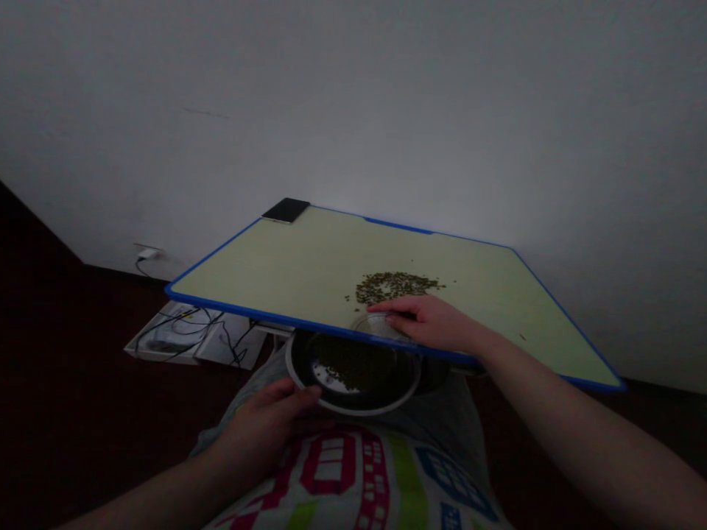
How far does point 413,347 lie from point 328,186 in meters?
0.526

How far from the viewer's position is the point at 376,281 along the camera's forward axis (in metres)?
0.405

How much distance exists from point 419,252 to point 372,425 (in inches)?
15.60

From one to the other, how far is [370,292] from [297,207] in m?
0.363

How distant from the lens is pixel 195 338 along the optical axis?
0.828 meters

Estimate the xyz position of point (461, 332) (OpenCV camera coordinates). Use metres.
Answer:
(0.115, 0.096, 0.253)

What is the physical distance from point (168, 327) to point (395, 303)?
95.7 centimetres

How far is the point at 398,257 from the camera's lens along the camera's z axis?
494 millimetres

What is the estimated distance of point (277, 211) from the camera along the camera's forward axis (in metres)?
0.542

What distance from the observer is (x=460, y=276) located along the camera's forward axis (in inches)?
18.65

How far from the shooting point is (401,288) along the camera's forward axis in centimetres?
40.2

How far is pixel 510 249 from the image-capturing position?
0.614 metres

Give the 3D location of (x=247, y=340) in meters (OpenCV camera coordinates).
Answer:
(-0.324, 0.307, 0.700)

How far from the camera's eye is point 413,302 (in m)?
0.280

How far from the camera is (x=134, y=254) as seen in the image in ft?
2.899

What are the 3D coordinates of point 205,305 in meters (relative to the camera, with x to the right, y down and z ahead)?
(-0.197, 0.073, 0.304)

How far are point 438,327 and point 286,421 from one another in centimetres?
18.8
